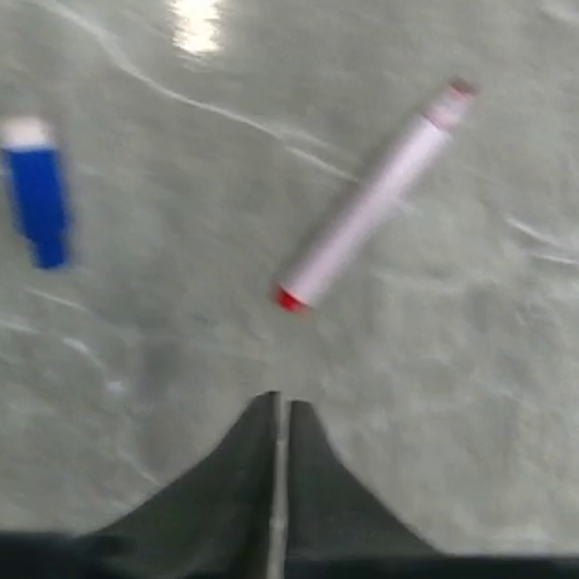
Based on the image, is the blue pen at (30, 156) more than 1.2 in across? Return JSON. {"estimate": false}
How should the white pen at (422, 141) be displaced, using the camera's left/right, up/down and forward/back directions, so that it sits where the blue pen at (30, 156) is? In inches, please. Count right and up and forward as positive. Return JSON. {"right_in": -4.1, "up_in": -0.5, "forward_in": -1.4}
